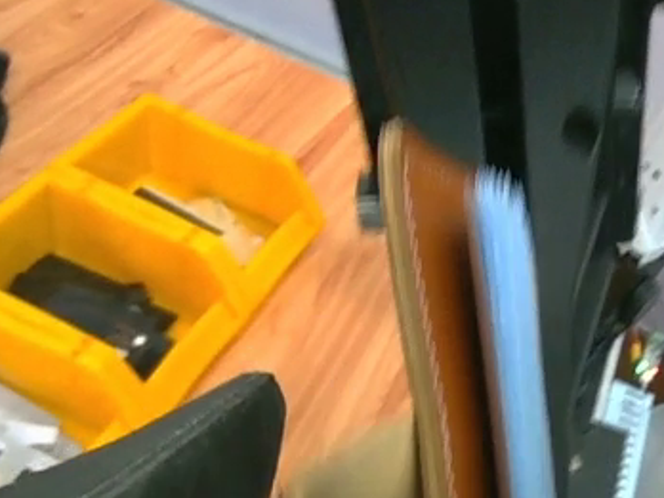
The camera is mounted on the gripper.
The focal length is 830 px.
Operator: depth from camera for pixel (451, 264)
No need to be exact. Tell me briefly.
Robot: Relative to the camera, pixel (451, 264) sits at a depth of 5 inches.
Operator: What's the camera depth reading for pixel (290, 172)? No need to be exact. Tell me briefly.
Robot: The z-distance from the camera to pixel (290, 172) is 28 inches.
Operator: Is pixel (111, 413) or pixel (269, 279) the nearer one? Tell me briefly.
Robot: Of pixel (111, 413) and pixel (269, 279), the one in front from the camera's view is pixel (111, 413).
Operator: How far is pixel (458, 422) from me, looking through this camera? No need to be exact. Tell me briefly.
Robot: Looking through the camera, pixel (458, 422) is about 4 inches away.
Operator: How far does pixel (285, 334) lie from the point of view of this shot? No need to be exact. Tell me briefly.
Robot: The distance from the camera to pixel (285, 334) is 27 inches.
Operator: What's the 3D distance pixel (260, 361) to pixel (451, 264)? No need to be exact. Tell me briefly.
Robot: The direct distance between pixel (260, 361) and pixel (451, 264) works out to 22 inches.
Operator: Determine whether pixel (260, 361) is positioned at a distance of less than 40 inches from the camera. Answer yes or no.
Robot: yes
